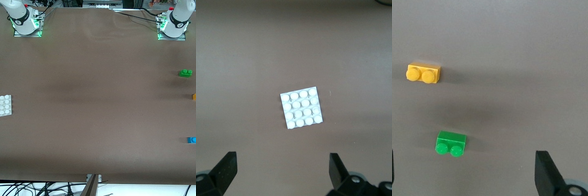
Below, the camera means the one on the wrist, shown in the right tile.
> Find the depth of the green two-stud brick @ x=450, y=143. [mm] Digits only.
526
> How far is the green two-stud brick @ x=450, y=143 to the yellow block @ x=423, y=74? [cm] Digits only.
16.6
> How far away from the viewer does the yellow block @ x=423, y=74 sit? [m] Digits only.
0.486
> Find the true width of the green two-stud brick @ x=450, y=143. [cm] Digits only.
6.4
